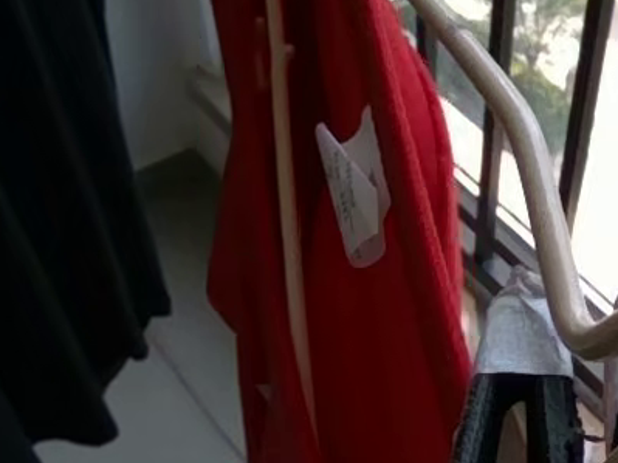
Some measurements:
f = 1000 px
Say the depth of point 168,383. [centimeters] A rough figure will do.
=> 164 cm.
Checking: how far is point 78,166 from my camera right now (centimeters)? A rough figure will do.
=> 83 cm.
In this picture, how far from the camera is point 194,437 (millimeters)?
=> 1565 mm.
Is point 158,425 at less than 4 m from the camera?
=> Yep.
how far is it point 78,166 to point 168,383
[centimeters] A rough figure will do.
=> 86 cm.
